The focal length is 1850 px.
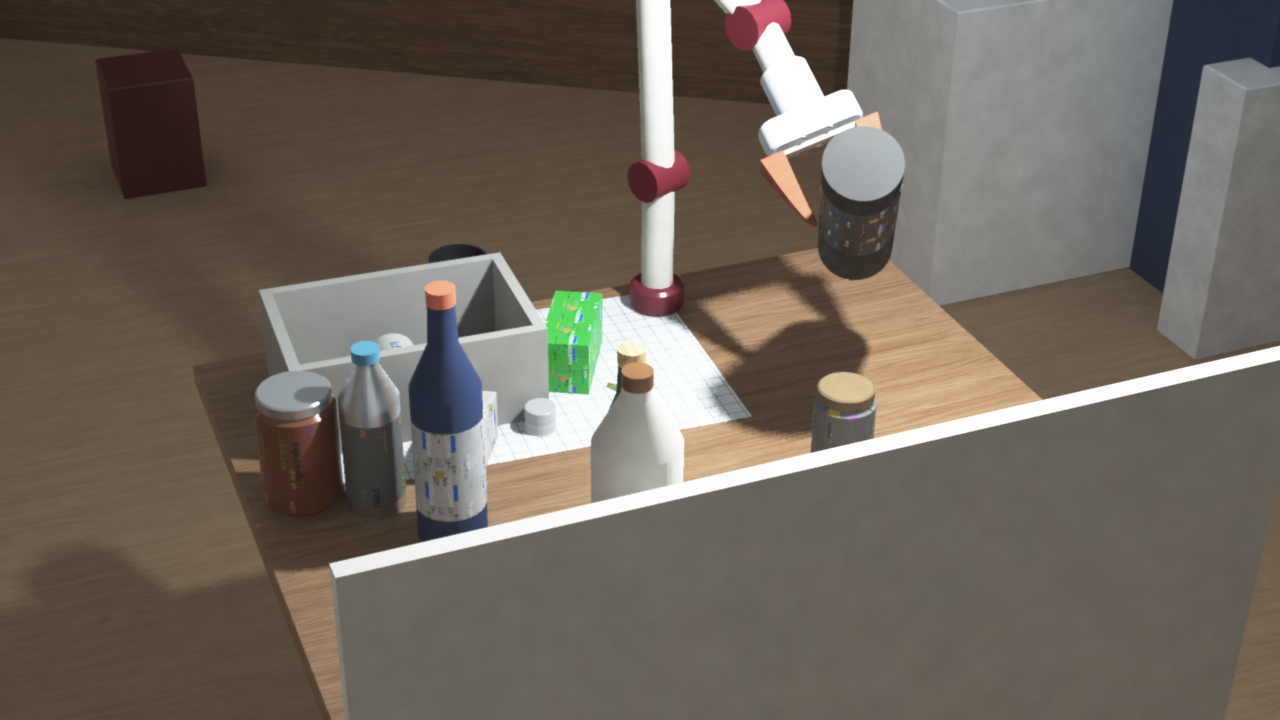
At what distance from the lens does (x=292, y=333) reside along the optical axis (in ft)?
7.39

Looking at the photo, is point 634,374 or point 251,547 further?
point 251,547

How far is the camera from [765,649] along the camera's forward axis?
1717 millimetres

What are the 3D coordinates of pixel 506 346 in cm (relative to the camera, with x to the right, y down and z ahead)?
(-15.4, -1.6, 214.4)

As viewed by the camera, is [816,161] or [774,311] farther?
[816,161]

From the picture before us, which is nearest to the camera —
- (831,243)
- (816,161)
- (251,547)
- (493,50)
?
(831,243)

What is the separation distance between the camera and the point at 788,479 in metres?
1.62

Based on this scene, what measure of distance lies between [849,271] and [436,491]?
0.56m

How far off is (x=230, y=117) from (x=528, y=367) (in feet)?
9.74

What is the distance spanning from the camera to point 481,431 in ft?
6.35

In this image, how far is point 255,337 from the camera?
12.883 feet

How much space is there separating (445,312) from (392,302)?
434mm

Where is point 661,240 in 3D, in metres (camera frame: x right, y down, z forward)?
(0.028, -0.153, 2.374)

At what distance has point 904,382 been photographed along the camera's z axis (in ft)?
7.50

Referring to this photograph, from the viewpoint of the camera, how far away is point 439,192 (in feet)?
14.86

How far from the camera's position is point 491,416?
6.963 ft

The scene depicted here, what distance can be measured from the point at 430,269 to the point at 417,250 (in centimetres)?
201.7
